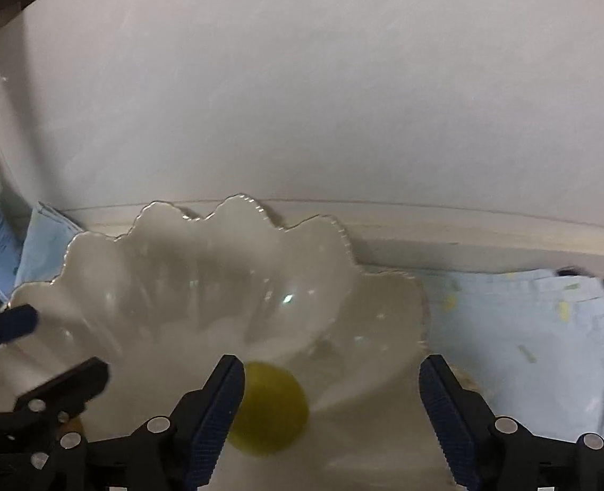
Query: Hey, which is nearer the camera, the spot at (241,100) or the spot at (297,490)?
Result: the spot at (297,490)
Query: The spot at (251,183) — depth?
Result: approx. 8.8 inches
Query: For this image, determine the depth of the spot at (200,456).
Result: approx. 2.8 inches
Query: Is the spot at (449,398) at less than 2 inches from the camera?
Result: no
Query: How far is it from the spot at (91,274) over to the spot at (367,260)?
Result: approx. 8.0 inches
Query: Work out how far the spot at (91,274) is from the camera's viewpoint.
Result: approx. 7.9 inches
